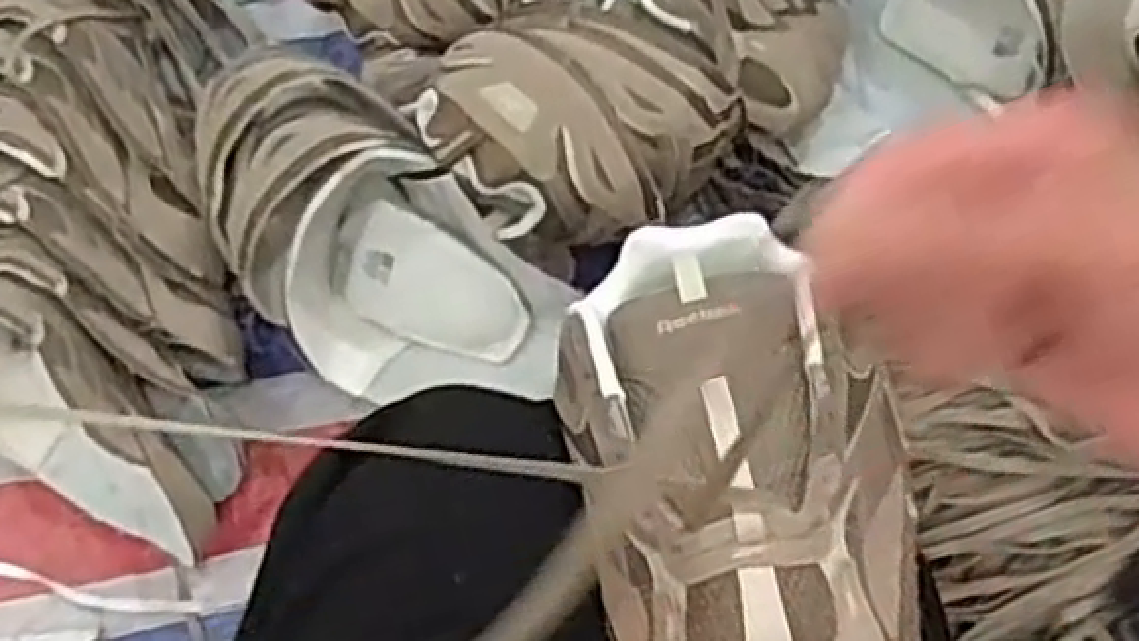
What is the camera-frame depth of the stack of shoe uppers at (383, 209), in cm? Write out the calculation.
Edge pixels: (224, 69), (548, 400)
True span parallel to the image plane: about 30.6 cm
Span in the image = sqrt((548 - 224)^2 + (400 - 69)^2) = 463 px
Focal length: about 1220 px
Distance = focal length * true span / span in the image = 1220 * 30.6 / 463 = 80.6 cm
